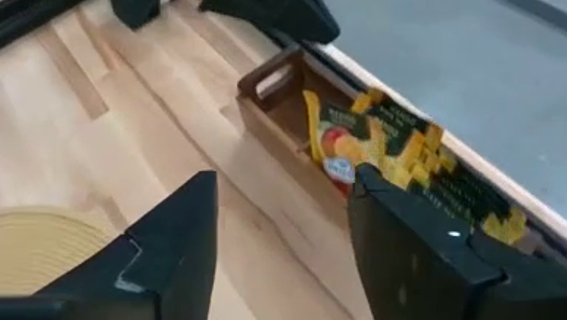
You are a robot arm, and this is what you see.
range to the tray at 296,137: 17.2 in
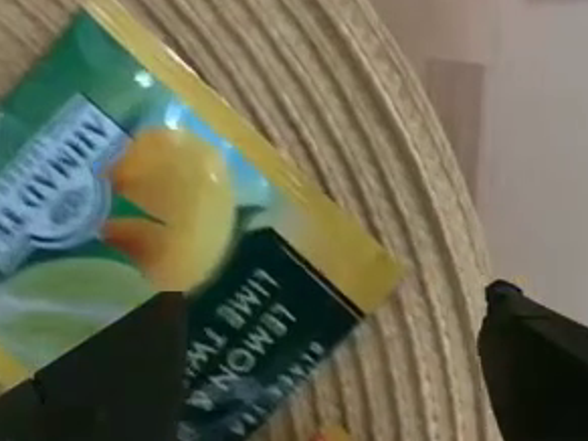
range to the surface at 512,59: 5.0 in
